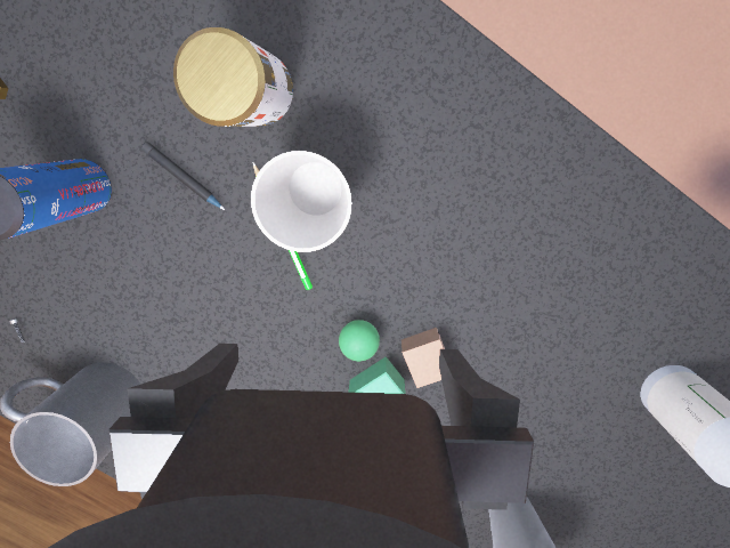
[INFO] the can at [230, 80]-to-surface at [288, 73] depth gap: 4 inches
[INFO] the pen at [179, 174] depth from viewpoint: 19 inches
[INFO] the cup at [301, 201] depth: 19 inches
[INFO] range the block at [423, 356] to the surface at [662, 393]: 10 inches
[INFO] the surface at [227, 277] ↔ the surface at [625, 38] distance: 46 inches
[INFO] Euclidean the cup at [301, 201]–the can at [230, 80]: 6 inches
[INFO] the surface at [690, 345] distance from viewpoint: 21 inches
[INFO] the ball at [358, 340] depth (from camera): 19 inches
